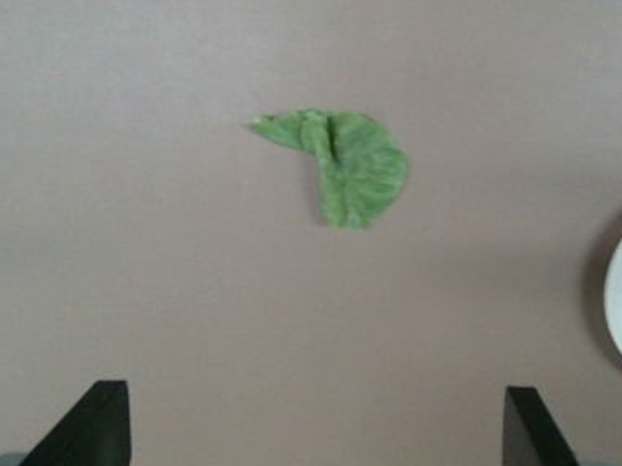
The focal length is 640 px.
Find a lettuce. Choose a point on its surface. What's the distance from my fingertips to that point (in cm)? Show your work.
Where the fingertips would meet: at (318, 418), depth ≈ 16.4 cm
Lettuce: at (340, 163), depth ≈ 58.4 cm
Ahead = object depth − fingertip depth = 58.4 − 16.4 = 42.0 cm
Right of the fingertips ≈ -0.6 cm
Down from the fingertips ≈ -7.6 cm
Distance = √(ahead² + right² + down²) = √(42.0² + (-0.6)² + (-7.6)²) = 42.7 cm
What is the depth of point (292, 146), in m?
0.587
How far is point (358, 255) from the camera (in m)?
0.601
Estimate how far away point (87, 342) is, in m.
0.615
